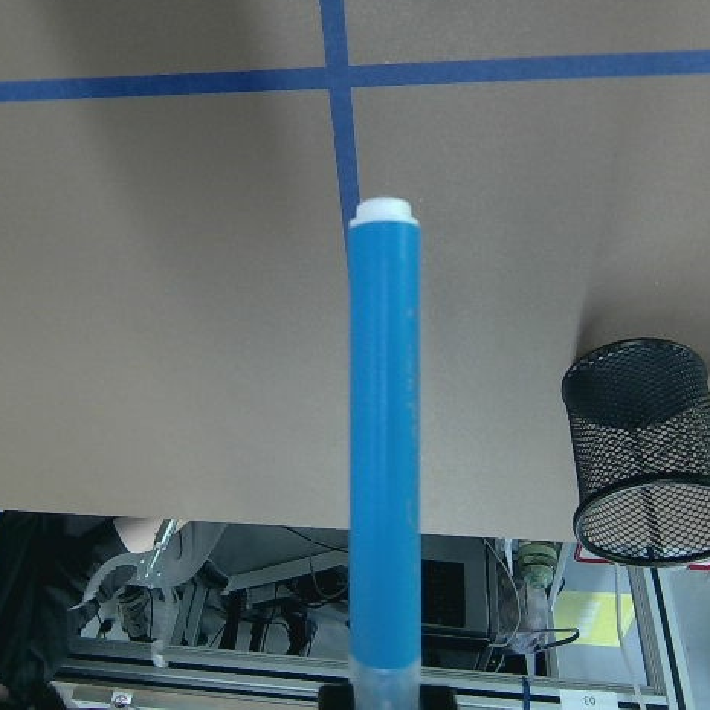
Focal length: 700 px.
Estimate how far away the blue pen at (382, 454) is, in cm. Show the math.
Physical span ≈ 1.2 cm
Edges: (351, 454), (417, 454)
Apparent span = 417 - 351 = 66 px
Depth = focal length * physical span / apparent span = 700 * 1.2 / 66 = 12.7 cm
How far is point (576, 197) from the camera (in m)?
0.340
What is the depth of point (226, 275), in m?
0.404
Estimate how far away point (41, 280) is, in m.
0.425
